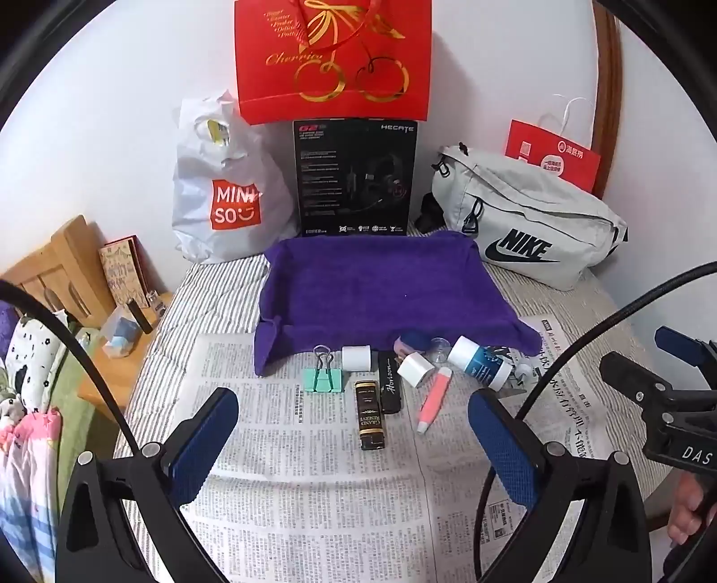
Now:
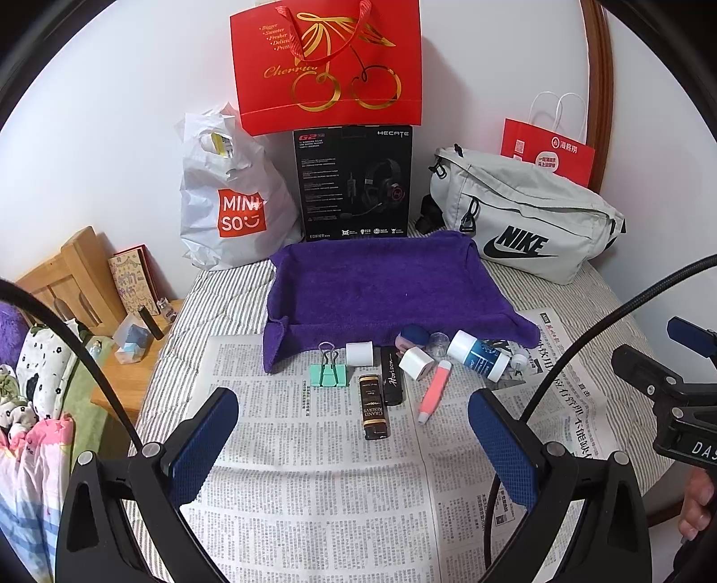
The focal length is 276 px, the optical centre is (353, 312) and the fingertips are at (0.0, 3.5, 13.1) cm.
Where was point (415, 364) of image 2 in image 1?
[415, 371]
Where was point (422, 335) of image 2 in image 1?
[422, 340]
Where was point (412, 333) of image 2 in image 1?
[411, 337]
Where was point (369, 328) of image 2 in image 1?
[367, 331]
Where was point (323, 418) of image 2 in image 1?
[317, 426]
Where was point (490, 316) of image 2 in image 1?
[492, 321]
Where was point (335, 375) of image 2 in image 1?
[330, 380]
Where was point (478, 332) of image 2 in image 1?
[480, 338]
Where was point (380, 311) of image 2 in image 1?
[378, 313]
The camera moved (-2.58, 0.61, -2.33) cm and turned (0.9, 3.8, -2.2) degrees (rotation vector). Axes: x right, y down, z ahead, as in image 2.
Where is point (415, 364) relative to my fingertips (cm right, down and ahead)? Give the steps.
In image 1: (415, 371)
Lens distortion: small
With the camera's turn undone = (415, 371) rotated by (-0.9, -3.8, 2.2) degrees = (394, 377)
Shift in x = 394 − 415 = -21 px
Pixels from centre = 394 − 353 = 41 px
Depth = (focal length × move right − pixels from centre × move ahead) ÷ shift = (276 × (-2.58) − 41 × (-2.33)) ÷ (-21) = (-712.08 − (-95.53)) ÷ (-21) = -616.55 ÷ (-21) = 29.4 cm
Right of the camera ≈ 6.8 cm
Down from the camera ≈ 5.7 cm
From the fingertips = (right, down, depth) − fingertips = (6.8, 5.7, 29.4) − (0.0, 3.5, 13.1) = (6.8, 2.2, 16.3) cm
If I closed now, would that point be between the fingertips? no
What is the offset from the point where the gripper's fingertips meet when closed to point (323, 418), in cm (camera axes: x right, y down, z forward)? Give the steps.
In image 1: (317, 426)
Lens distortion: small
With the camera's turn undone = (317, 426) rotated by (-0.9, -3.8, 2.2) degrees = (293, 431)
Shift in x = 293 − 323 = -30 px
Pixels from centre = 293 − 353 = -60 px
Depth = (focal length × move right − pixels from centre × move ahead) ÷ shift = (276 × (-2.58) − (-60) × (-2.33)) ÷ (-30) = (-712.08 − 139.8) ÷ (-30) = -851.88 ÷ (-30) = 28.4 cm
Right of the camera ≈ -3.3 cm
Down from the camera ≈ 11.5 cm
From the fingertips = (right, down, depth) − fingertips = (-3.3, 11.5, 28.4) − (0.0, 3.5, 13.1) = (-3.3, 8.0, 15.3) cm
If I closed now, would that point be between the fingertips? no
